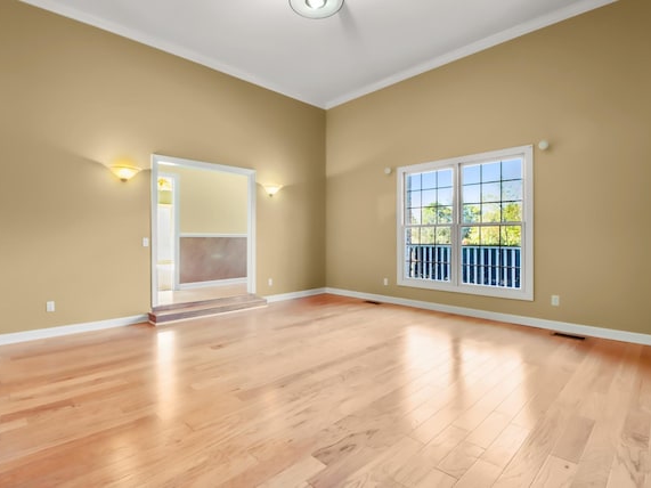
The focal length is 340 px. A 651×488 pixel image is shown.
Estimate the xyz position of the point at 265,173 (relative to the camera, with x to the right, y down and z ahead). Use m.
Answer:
(-1.08, -1.25, 5.99)

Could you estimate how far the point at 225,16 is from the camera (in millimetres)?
4141

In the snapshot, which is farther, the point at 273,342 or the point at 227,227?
the point at 227,227

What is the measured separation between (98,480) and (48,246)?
10.9 ft

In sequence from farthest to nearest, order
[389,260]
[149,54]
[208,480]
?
[389,260], [149,54], [208,480]

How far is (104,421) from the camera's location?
208cm

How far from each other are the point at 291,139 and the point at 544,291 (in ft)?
15.5

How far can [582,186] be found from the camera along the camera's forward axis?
3.99 meters

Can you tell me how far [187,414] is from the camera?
2163 millimetres

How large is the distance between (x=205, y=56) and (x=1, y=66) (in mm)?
2440

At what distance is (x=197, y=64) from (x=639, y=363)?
640cm

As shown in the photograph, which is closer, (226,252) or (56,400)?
(56,400)

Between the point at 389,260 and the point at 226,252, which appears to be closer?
the point at 389,260

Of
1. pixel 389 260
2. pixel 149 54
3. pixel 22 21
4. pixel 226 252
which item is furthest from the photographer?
pixel 226 252

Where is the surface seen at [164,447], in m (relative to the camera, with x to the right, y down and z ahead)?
(-0.87, 1.10, 1.81)

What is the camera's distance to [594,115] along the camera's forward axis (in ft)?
12.8

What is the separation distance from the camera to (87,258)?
411 cm

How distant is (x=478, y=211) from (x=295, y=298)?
3.49 metres

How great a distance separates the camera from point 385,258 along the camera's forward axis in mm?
5983

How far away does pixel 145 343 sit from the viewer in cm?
362

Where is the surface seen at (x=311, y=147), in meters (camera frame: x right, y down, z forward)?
(-0.28, -1.92, 6.71)

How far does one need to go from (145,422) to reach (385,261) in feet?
14.9

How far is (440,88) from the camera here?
521cm
